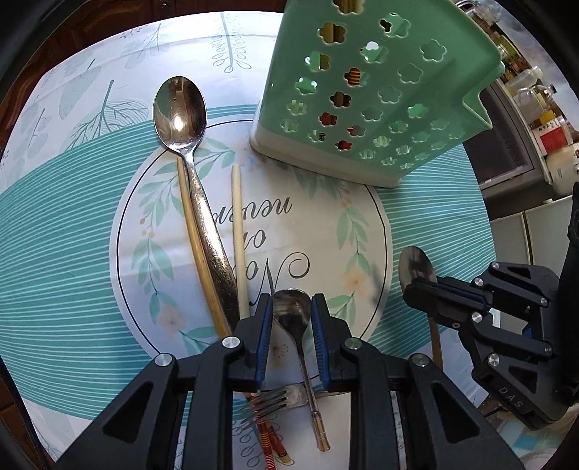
Query: What's the z-distance of the small spoon at column 291, row 313 from the camera (m)? Just the number.
Result: 0.133
Query: What's the z-distance of the wooden chopstick at column 197, row 246 from the camera (m)? Just the number.
Result: 0.126
Query: What's the z-distance of the pale chopstick at column 239, row 231 from the camera (m)? Just the number.
Result: 0.136
Query: What's the z-distance of the large spoon at column 181, row 112 from the camera (m)? Just the number.
Result: 0.134
Query: What's the z-distance of the caddy at column 376, row 94 from the camera (m)? Just the number.
Result: 0.083
Query: What's the z-distance of the surface at column 296, row 209 from the camera (m)? Just the number.
Result: 0.150
Query: Work out how far the surface at column 421, row 370 is from the camera's viewpoint. In m, please. Just the number.
Result: 0.061
